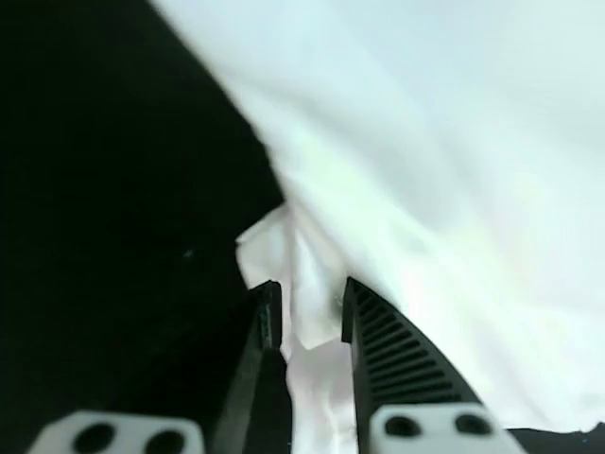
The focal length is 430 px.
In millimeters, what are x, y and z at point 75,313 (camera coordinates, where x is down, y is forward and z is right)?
(30, 149, -83)

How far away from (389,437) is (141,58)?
99 millimetres

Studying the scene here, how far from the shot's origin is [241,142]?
113 mm

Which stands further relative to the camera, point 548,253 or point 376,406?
point 548,253

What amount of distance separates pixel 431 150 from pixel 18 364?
0.174 m

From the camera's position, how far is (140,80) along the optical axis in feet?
0.347

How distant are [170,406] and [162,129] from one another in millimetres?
68

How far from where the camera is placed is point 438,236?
0.409 feet

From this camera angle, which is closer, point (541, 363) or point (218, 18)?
point (218, 18)

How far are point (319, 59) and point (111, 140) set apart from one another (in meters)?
0.059

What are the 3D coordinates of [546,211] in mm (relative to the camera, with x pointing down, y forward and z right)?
(-4, 119, 65)

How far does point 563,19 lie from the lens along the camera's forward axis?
0.304ft

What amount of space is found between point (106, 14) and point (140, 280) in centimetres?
7.8

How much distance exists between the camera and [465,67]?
0.334 ft

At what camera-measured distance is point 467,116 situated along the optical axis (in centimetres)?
10.8

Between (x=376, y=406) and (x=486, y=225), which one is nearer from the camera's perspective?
(x=376, y=406)

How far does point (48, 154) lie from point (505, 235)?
0.130m

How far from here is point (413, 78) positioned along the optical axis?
0.106 m

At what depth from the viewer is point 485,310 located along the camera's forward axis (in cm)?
13.5

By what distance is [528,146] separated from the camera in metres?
0.110

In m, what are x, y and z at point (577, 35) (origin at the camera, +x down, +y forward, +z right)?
(-0.042, 0.093, 0.058)
